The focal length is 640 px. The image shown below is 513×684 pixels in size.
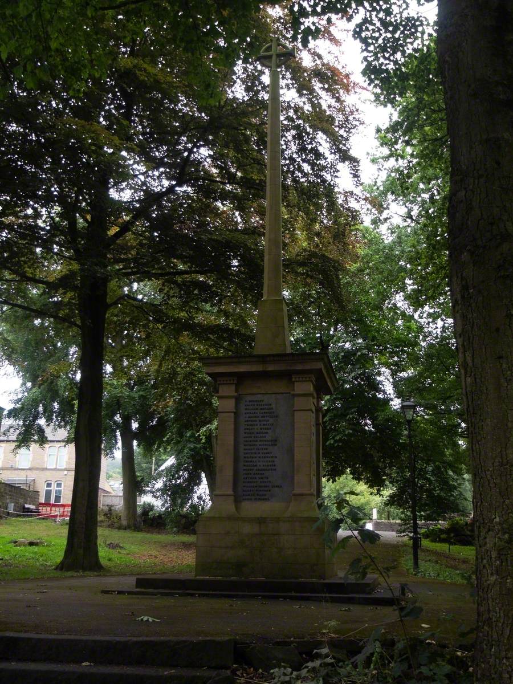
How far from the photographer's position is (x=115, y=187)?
45.5 ft

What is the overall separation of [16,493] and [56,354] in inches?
662

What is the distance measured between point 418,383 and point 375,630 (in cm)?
1922

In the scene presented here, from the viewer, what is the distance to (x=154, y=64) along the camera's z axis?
14.3m

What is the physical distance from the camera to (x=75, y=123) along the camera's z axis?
1153cm

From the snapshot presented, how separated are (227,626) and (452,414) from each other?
16578 millimetres

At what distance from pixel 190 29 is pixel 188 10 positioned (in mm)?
367

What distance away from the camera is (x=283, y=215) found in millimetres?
17625

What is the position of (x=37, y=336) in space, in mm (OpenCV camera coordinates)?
(-7539, -206, 21859)

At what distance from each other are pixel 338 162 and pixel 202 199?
3.78 m

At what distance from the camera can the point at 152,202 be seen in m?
14.5

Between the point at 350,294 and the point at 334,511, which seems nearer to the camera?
the point at 334,511

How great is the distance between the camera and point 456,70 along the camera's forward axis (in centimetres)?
453

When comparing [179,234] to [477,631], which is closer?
[477,631]

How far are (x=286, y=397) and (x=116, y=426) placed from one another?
25.7m

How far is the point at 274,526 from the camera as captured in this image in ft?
29.9

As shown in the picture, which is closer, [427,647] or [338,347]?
[427,647]

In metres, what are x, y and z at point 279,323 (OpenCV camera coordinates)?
(0.38, -0.31, 10.71)

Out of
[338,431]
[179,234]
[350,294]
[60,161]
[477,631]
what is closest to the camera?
[477,631]

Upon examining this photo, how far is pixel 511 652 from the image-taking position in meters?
3.42

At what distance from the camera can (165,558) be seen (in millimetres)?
20766

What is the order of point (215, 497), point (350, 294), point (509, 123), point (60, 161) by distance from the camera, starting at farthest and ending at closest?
point (350, 294)
point (60, 161)
point (215, 497)
point (509, 123)

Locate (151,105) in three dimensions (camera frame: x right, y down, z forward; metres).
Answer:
(-2.43, -5.51, 14.78)
